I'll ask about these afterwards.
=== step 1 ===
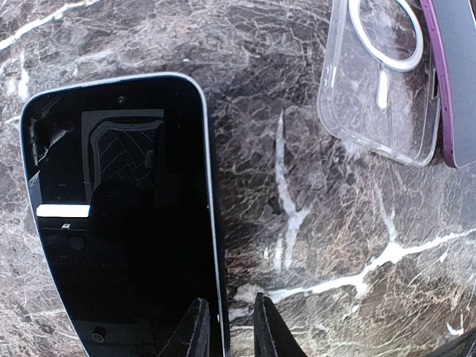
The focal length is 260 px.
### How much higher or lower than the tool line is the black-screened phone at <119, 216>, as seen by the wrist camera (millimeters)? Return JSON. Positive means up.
{"up_mm": 32}

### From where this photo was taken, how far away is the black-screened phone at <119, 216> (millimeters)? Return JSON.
{"value_mm": 96}

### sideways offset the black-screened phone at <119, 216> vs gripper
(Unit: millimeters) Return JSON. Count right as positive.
{"right_mm": -46}

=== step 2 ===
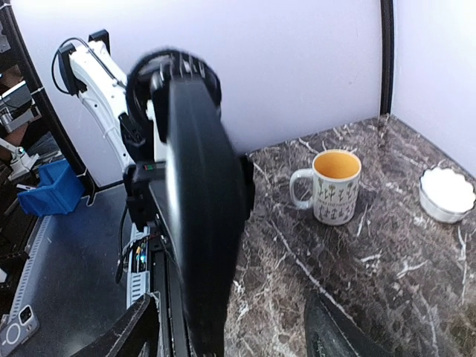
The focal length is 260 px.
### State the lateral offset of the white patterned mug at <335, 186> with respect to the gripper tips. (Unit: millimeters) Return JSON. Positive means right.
{"right_mm": 167}

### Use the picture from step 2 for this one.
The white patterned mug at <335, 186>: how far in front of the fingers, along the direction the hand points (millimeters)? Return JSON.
{"value_mm": 287}

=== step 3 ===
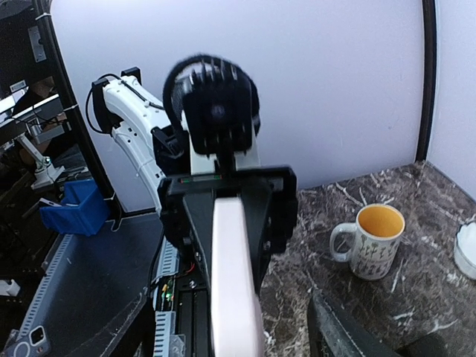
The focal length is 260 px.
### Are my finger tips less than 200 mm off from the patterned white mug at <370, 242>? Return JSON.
{"value": false}

